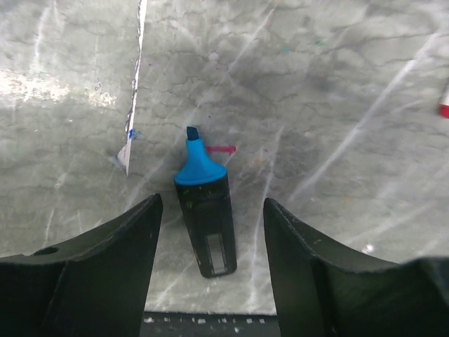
To line up with the red cap at (443, 108), the gripper must shift right.
